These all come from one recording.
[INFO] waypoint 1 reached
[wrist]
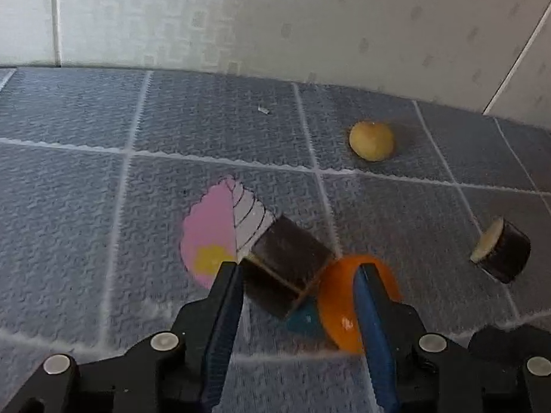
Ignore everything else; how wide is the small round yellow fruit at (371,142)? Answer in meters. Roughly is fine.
0.03 m
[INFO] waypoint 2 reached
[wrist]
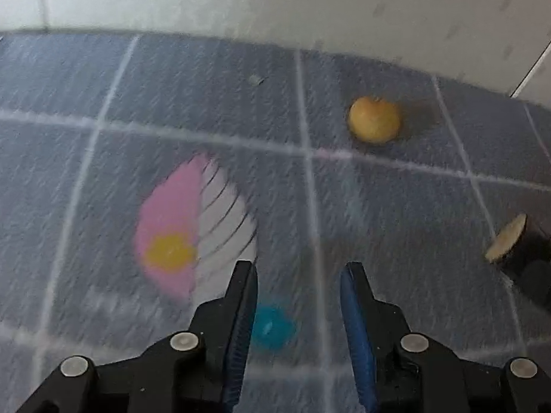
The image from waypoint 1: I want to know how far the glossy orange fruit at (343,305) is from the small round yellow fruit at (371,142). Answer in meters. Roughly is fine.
0.12 m
